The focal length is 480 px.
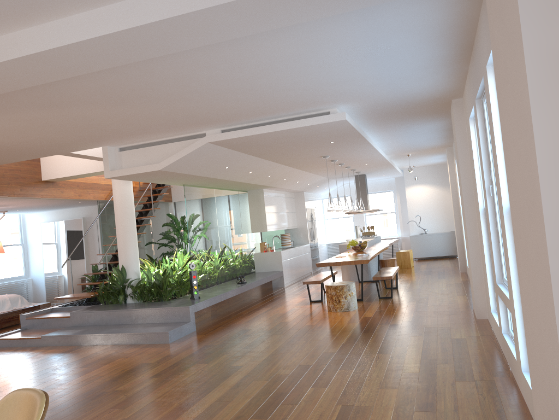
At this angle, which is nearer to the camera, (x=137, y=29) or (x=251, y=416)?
(x=137, y=29)

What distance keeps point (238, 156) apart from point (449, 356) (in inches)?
167

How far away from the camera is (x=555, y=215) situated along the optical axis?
1.45 meters

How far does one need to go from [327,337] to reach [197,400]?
2.15m

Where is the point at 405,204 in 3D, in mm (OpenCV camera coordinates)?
(3911, -160, 14981)

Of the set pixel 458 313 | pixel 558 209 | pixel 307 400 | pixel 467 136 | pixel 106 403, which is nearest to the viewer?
pixel 558 209

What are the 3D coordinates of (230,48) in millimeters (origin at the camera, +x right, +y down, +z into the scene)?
(-367, -1195, 3598)

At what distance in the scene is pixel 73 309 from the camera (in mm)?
8173

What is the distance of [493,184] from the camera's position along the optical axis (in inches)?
170

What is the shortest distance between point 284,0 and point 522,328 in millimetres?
2651

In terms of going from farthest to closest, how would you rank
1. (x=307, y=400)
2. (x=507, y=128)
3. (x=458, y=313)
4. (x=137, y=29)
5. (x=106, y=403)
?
(x=458, y=313), (x=106, y=403), (x=307, y=400), (x=137, y=29), (x=507, y=128)

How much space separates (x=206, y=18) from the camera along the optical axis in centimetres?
287

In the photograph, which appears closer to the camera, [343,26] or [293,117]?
[343,26]

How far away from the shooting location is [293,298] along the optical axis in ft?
29.7

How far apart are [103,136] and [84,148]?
800mm

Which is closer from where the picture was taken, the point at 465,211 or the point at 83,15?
the point at 83,15

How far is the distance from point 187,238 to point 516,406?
9.03 m

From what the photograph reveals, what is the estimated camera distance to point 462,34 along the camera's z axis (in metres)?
3.78

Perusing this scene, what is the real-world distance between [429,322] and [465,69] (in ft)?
9.90

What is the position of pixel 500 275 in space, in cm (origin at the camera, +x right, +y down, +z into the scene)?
(199, 59, 436)

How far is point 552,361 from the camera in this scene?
1.56 meters

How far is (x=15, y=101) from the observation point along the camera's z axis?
433cm

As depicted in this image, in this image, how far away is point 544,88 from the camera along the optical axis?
146 cm
